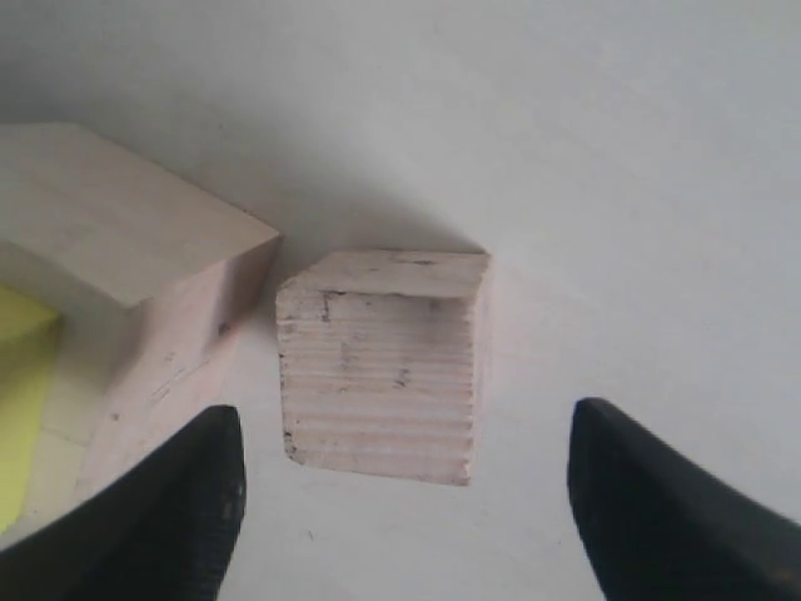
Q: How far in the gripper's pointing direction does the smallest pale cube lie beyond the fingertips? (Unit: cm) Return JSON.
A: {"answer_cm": 3}
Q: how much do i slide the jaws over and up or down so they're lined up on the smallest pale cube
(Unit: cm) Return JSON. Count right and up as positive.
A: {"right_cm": -1, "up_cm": 1}
